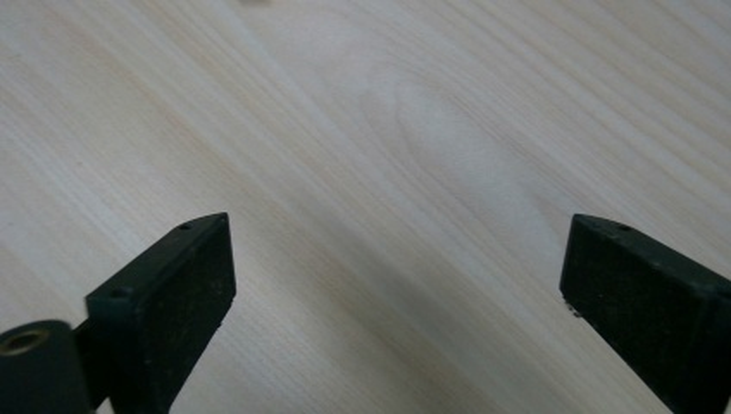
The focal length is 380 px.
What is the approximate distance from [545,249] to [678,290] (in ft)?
0.265

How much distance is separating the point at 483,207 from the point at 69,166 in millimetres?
165

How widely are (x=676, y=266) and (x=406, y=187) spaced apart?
91 mm

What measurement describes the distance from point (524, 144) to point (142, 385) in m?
0.144

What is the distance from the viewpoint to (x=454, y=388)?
136 millimetres

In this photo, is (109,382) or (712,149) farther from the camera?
(712,149)

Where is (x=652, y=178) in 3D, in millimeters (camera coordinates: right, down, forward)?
(114, -11, 147)

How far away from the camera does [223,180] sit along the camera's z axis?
0.148 m

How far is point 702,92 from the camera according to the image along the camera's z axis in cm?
15.2

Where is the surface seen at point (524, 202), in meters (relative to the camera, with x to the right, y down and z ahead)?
(0.062, -0.002, 0.146)

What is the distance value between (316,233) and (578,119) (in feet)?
0.376

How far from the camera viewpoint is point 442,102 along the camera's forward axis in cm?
15.2

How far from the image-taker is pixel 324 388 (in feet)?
0.448

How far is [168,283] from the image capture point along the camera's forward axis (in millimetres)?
67

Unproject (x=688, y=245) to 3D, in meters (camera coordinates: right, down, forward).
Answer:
(0.125, 0.015, 0.143)

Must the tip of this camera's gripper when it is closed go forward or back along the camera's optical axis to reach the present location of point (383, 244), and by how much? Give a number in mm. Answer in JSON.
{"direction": "forward", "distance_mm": 32}

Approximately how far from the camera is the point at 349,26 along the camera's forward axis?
0.515 ft

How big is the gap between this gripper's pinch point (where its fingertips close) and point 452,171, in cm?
4.8

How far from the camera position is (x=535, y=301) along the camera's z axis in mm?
141

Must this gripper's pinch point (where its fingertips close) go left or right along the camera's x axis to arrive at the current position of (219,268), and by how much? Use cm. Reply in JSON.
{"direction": "left", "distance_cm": 4.3}

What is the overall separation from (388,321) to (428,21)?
0.405 ft

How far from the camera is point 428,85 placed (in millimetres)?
153

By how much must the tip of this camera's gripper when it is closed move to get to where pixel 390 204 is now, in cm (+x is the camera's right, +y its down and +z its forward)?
(0.1, -0.7, 3.4)

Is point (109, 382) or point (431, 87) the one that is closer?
point (109, 382)

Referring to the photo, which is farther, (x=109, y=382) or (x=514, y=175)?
(x=514, y=175)
